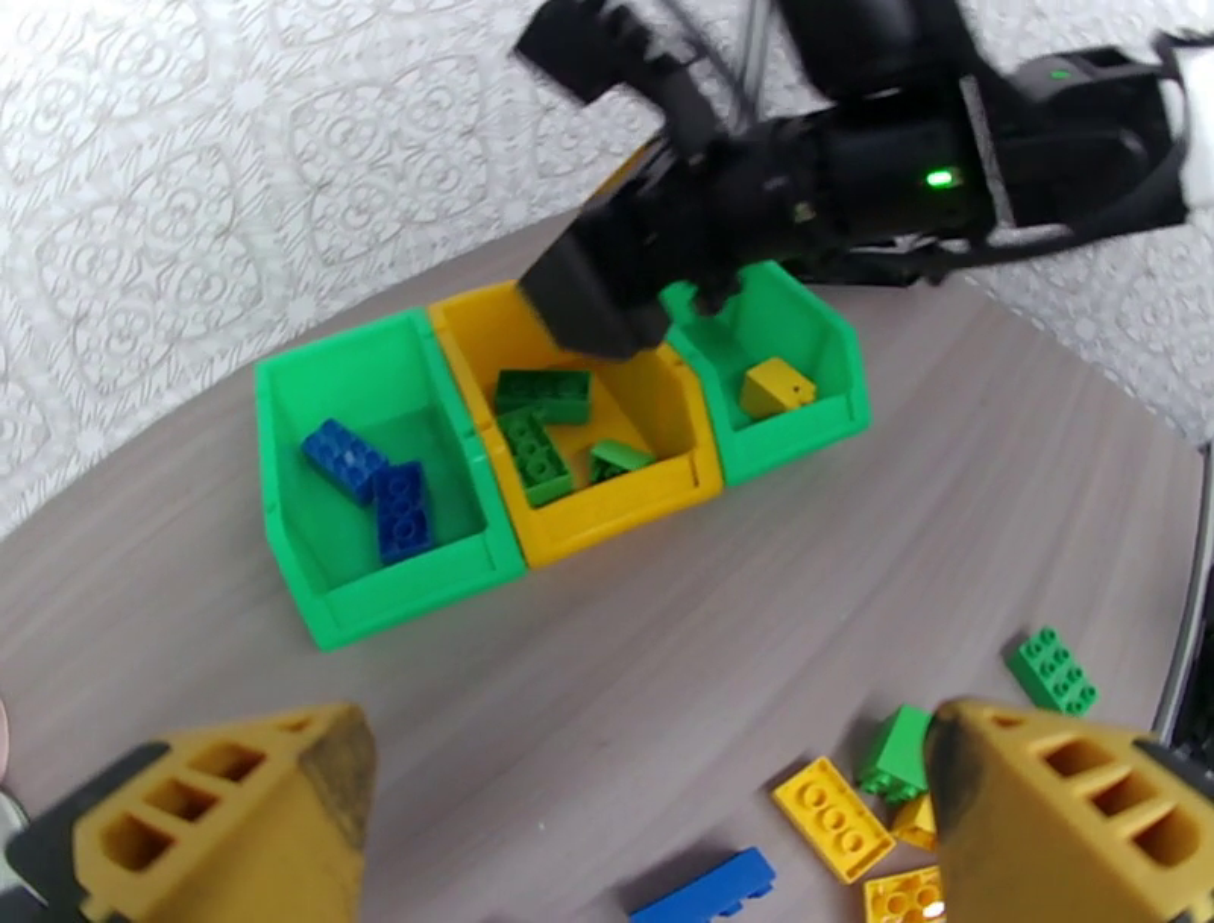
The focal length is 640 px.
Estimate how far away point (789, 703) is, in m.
0.305
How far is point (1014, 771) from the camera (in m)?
0.063
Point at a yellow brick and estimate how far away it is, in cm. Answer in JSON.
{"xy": [779, 389], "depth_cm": 41.6}
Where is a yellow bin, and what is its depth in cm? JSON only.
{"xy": [645, 398], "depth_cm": 40.0}
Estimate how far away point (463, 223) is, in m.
0.588
